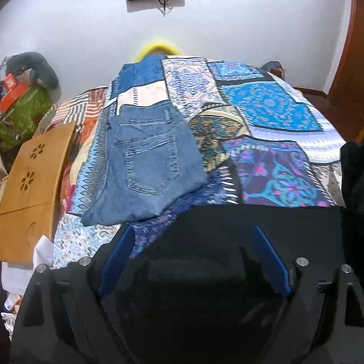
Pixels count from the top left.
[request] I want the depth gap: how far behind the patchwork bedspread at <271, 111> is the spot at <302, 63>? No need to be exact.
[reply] 803 mm.
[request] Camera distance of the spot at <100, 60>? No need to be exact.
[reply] 1001 mm.
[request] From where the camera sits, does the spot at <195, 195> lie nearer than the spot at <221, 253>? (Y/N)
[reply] N.
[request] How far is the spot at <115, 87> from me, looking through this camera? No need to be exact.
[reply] 544 mm.
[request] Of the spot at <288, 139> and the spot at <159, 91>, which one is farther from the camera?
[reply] The spot at <159, 91>.
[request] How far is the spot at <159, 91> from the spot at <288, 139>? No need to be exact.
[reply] 400 mm.
